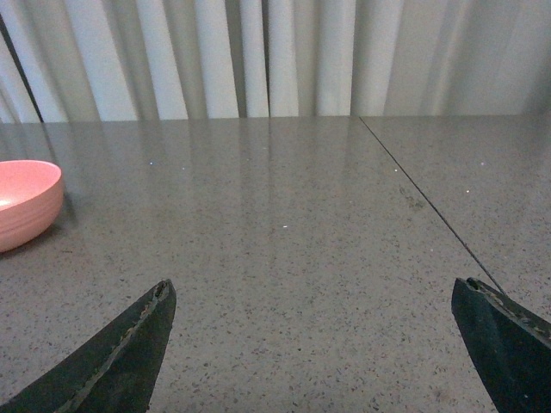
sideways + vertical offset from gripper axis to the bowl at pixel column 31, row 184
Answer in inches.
left 11.0 inches; down 3.7 inches
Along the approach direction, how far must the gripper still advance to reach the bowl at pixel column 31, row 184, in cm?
26.4 centimetres
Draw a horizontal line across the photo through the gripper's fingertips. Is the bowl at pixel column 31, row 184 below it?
no
